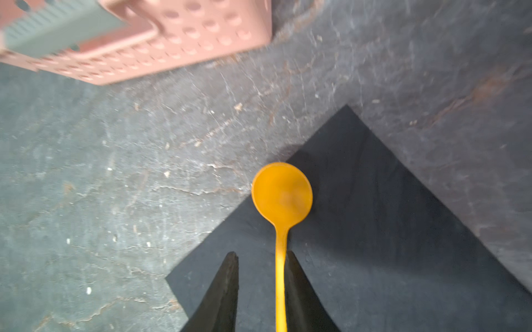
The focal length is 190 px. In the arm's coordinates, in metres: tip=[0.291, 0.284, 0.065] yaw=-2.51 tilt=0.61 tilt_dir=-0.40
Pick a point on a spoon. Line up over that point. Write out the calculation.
Spoon: at (281, 201)
Where the gripper would land: (277, 238)
Offset right in the picture ~ 0.004 m
Offset up in the picture ~ 0.024 m
Picture right, in the arm's axes = (cos(yaw), sin(yaw)) = (cos(-2.51), sin(-2.51)) = (-0.807, -0.590)
Picture up, in the arm's axes = (-sin(yaw), cos(yaw)) = (0.590, -0.807)
Move = offset right * picture right + offset up * picture up = 0.004 * (-0.807, -0.590) + 0.024 * (0.590, -0.807) = (0.011, -0.022) m
New position = tip + move = (0.291, 0.284) + (0.011, -0.022) = (0.302, 0.262) m
Length of the move = sqrt(0.011**2 + (-0.022)**2) = 0.025 m
Lined up before the move (within 0.02 m)? 0.025 >= 0.02, so no
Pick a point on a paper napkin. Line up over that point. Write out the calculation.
Paper napkin: at (374, 215)
Where the gripper would land: (277, 238)
Offset right in the picture ~ 0.062 m
Offset up in the picture ~ 0.018 m
Picture right, in the arm's axes = (cos(yaw), sin(yaw)) = (cos(-2.51), sin(-2.51)) = (-0.807, -0.590)
Picture up, in the arm's axes = (-sin(yaw), cos(yaw)) = (0.590, -0.807)
Move = offset right * picture right + offset up * picture up = 0.062 * (-0.807, -0.590) + 0.018 * (0.590, -0.807) = (-0.039, -0.051) m
New position = tip + move = (0.291, 0.284) + (-0.039, -0.051) = (0.252, 0.233) m
Length of the move = sqrt((-0.039)**2 + (-0.051)**2) = 0.064 m
Lined up before the move (within 0.02 m)? 0.064 >= 0.02, so no
